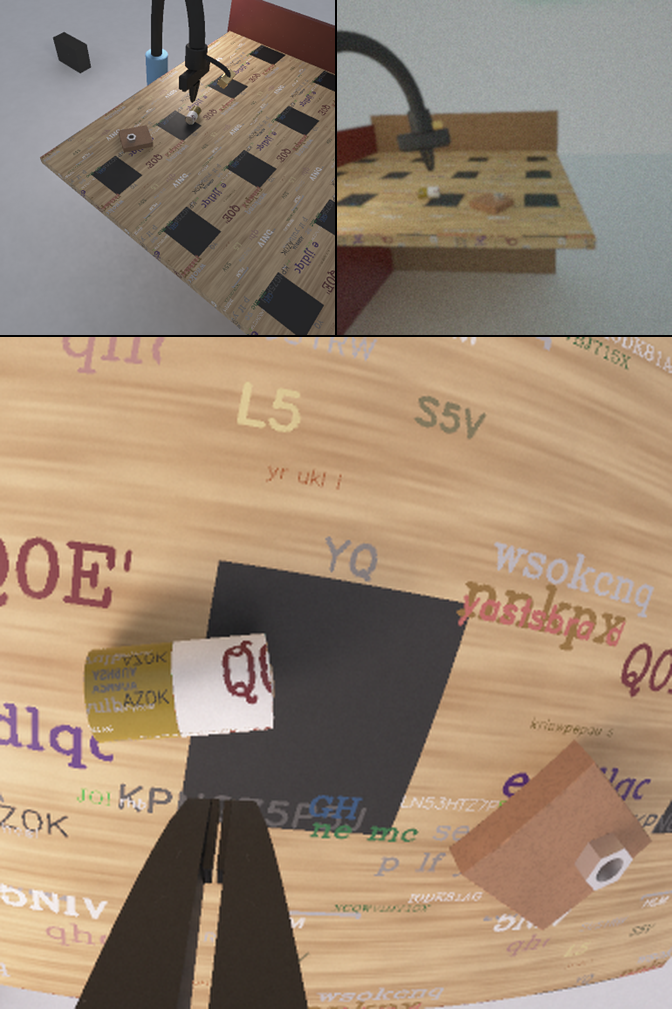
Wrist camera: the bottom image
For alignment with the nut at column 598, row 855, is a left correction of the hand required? nope
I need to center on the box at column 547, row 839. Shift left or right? right
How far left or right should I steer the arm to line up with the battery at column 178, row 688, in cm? 1.8 left
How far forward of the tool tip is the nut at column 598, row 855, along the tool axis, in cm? 6.4
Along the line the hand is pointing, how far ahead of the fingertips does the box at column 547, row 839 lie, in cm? 7.2
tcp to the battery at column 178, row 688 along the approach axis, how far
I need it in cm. 5.0
